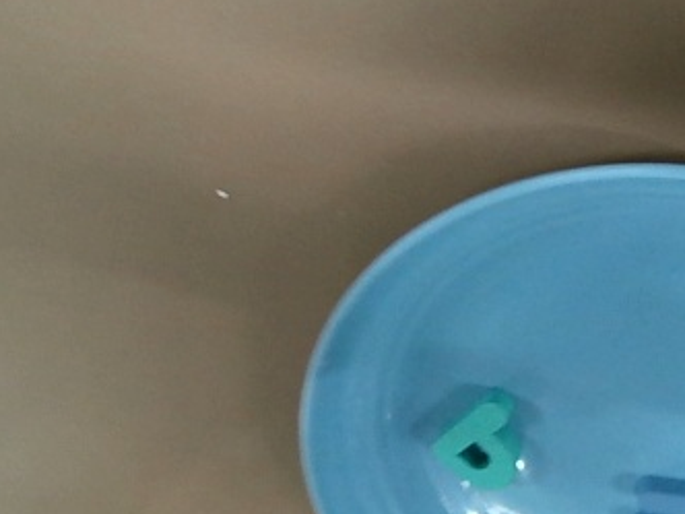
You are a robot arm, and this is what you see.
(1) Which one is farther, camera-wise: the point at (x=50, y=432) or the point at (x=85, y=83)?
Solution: the point at (x=50, y=432)
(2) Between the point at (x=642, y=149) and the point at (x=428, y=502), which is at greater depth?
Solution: the point at (x=428, y=502)
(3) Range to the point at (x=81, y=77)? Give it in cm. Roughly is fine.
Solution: 25cm
